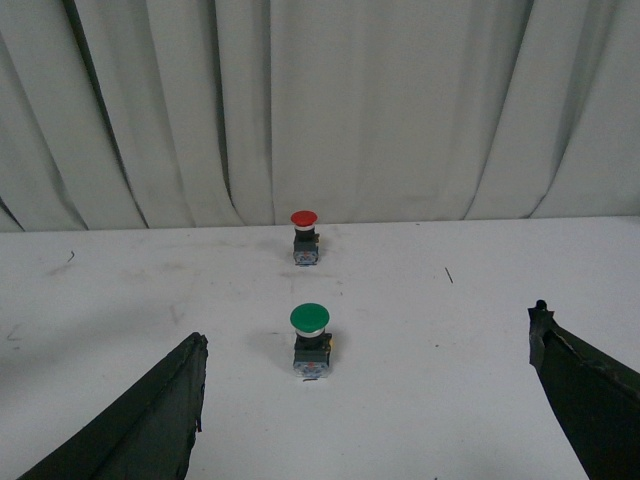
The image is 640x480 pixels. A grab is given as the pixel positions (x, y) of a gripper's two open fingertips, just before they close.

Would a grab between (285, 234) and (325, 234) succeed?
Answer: Yes

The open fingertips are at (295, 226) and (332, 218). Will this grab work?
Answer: No

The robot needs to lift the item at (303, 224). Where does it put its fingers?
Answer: [[285, 235], [325, 233]]

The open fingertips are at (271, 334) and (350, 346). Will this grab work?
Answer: Yes

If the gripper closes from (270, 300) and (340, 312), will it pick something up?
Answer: No

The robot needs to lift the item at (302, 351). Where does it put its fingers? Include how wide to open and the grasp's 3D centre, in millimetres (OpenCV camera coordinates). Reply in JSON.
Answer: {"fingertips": [[282, 337], [339, 333]], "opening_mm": 58, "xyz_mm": [-10, 92, 406]}

